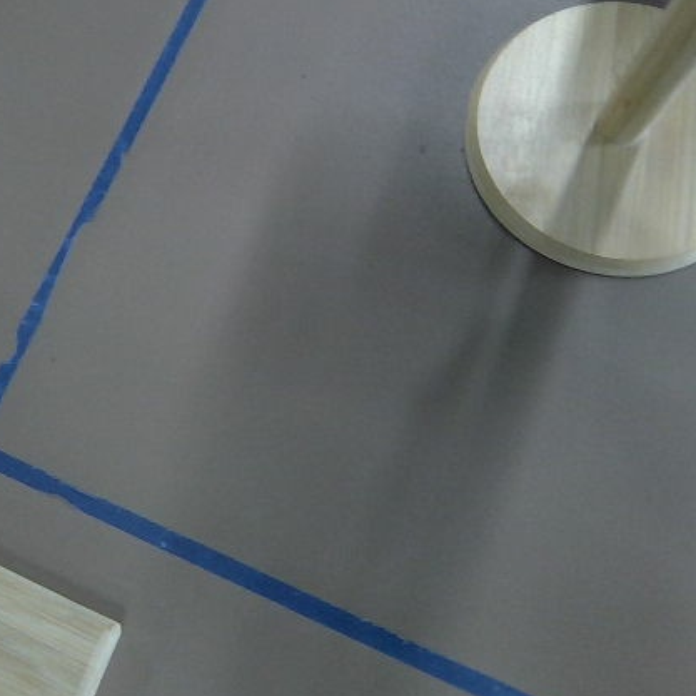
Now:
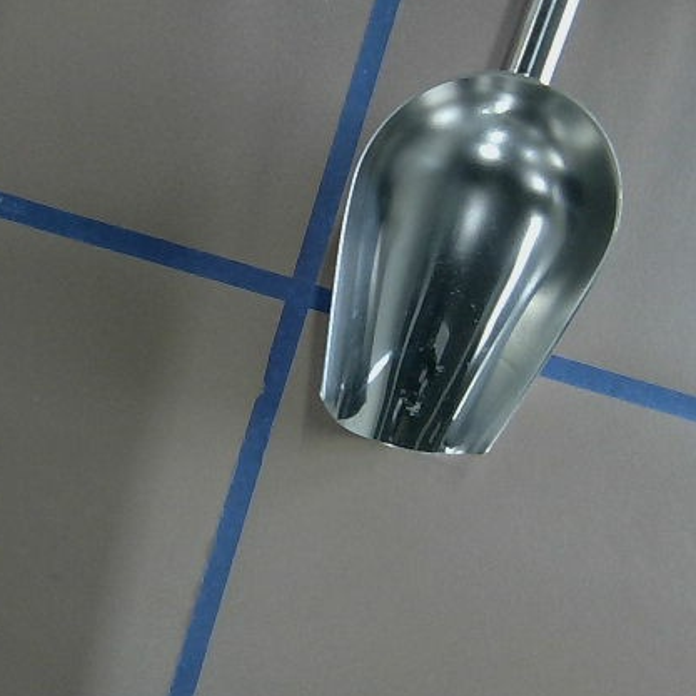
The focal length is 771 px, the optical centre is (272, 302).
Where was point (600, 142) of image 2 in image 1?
out of view
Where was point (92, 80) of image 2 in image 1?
[581, 583]
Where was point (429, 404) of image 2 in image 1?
out of view
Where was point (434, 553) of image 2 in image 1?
out of view
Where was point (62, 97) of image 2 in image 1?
[554, 596]
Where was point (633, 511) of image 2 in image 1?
out of view
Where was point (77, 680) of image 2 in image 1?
out of view
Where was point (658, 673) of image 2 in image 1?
out of view
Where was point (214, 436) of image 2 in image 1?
out of view
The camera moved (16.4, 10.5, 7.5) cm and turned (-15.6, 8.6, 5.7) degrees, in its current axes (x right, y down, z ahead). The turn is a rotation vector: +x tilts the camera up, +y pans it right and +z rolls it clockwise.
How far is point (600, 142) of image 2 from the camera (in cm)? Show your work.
Match in image 1: out of view, so can't triangulate
Depth by eye ≈ 27.4 cm
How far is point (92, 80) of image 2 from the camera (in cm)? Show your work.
Match in image 1: (581, 583)
Lens distortion: small
With the camera's turn undone = (581, 583) rotated by (15.6, -8.6, -5.7) degrees = (454, 331)
Disparity in x = 454 - 92 = 362 px
Pixels from centre = 454 - 272 = 182 px
Depth = (focal length * move right - pixels from centre * move ahead) / disparity = (771 * 16.4 - 182 * 7.5) / 362 = (12644.4 - 1365) / 362 = 11279.4 / 362 = 31.2 cm
